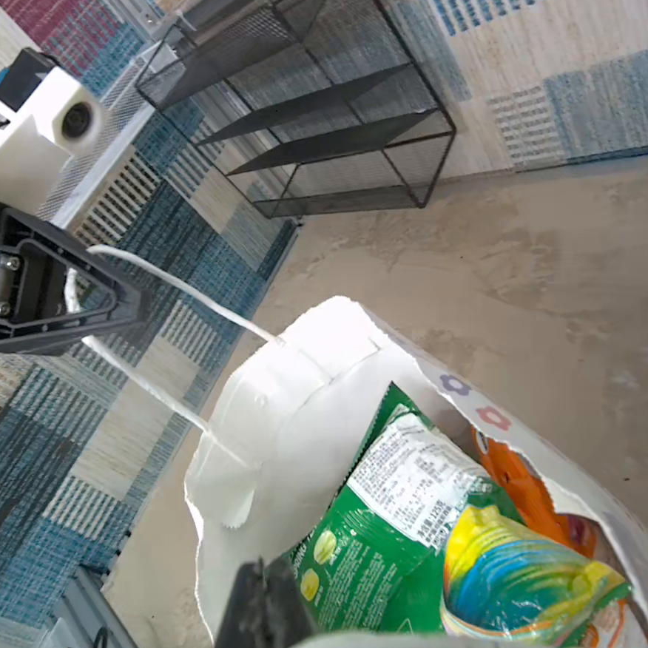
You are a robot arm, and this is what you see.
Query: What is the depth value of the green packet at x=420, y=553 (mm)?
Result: Approx. 229 millimeters
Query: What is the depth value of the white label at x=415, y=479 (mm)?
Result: Approx. 244 millimeters
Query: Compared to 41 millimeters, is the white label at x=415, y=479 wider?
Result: Yes
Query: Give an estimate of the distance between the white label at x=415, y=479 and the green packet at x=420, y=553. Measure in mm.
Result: Approx. 31 millimeters
